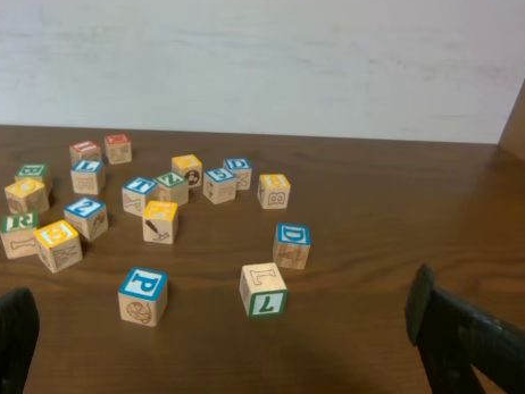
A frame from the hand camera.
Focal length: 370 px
If the yellow-faced cube at column 159, row 216 and the green-lettered cube at column 263, row 287 traded places, would the yellow-faced cube at column 159, row 216 end up to the left or right of the green-lettered cube at column 263, row 287?
Right
If the yellow-faced cube at column 159, row 216 and the green-lettered cube at column 263, row 287 swapped places, which one would move leftward in the picture, the yellow-faced cube at column 159, row 216 or the green-lettered cube at column 263, row 287?
The green-lettered cube
